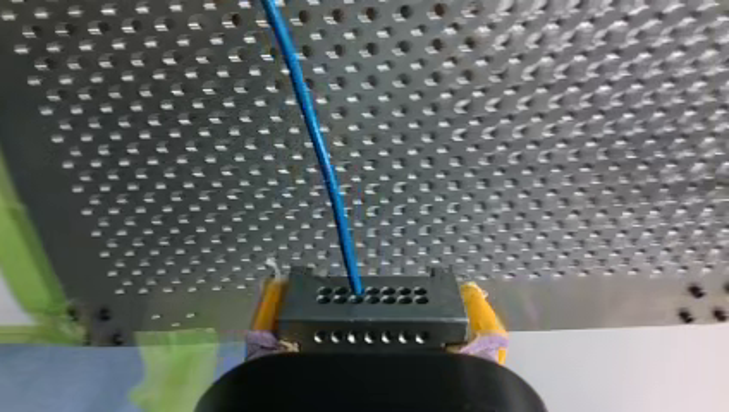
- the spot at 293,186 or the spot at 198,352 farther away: spot at 198,352
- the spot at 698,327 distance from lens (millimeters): 450
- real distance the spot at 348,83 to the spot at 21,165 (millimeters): 230
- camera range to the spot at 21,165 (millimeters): 352
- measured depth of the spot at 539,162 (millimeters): 351
